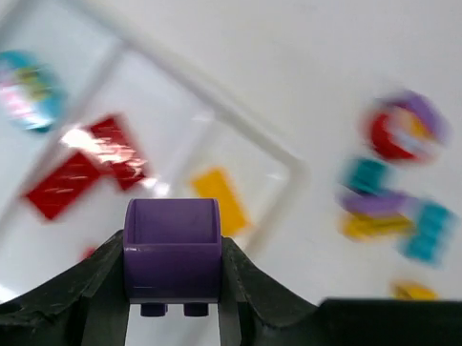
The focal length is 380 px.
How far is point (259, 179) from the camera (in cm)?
37.5
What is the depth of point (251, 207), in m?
0.375
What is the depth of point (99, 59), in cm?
33.1
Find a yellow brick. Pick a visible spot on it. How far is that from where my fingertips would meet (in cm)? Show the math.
Where the fingertips would meet: at (174, 242), depth ≈ 14.9 cm
Yellow brick: at (212, 185), depth ≈ 34.4 cm
Forward = object depth - fingertip depth = 34.4 - 14.9 = 19.5 cm
Right of the fingertips ≈ 2.7 cm
Down from the fingertips ≈ -3.1 cm
Total distance = sqrt(forward^2 + right^2 + down^2) = sqrt(19.5^2 + 2.7^2 + (-3.1)^2) = 19.9 cm
